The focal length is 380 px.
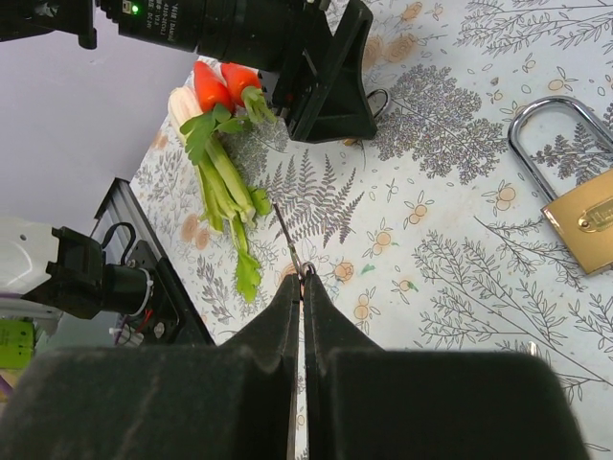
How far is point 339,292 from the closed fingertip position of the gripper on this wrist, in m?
0.172

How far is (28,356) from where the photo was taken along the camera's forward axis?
760mm

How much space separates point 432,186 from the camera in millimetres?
287

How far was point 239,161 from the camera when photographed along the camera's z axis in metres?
0.469

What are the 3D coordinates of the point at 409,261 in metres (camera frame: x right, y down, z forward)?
(0.077, 0.020, 0.282)

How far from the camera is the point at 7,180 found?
62.4 centimetres

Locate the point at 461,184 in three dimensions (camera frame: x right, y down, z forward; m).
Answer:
(0.112, -0.036, 0.272)

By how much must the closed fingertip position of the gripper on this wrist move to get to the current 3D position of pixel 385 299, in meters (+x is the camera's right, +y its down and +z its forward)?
(0.061, 0.030, 0.137)

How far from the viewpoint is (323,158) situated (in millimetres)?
373

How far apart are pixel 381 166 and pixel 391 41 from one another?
0.430 feet

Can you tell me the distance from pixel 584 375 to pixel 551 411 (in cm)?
21.8

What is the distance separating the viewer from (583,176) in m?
0.223

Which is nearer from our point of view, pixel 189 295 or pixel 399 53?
pixel 399 53

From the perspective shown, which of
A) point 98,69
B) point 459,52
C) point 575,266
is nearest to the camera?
point 575,266

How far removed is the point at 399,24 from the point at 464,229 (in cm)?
21.9

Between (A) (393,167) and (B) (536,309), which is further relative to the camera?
(A) (393,167)

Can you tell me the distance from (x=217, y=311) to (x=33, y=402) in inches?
15.61

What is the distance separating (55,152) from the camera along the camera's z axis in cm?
64.1

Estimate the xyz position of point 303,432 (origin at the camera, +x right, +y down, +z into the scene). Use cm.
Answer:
(-0.1, 5.1, 9.6)

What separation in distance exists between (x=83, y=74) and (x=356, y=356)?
734 millimetres

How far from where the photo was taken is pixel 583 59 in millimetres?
241

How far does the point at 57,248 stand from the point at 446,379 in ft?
1.543

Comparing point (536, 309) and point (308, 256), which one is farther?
point (308, 256)

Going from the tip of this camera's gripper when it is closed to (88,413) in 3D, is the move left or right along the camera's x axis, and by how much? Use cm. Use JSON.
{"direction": "left", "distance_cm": 1.7}

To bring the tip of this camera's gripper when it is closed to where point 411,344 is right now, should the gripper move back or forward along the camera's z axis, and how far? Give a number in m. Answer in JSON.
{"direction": "forward", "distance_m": 0.114}

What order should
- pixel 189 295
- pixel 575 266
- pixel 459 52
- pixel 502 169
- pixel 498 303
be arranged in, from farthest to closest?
pixel 189 295 → pixel 459 52 → pixel 502 169 → pixel 498 303 → pixel 575 266

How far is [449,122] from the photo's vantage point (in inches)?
11.51
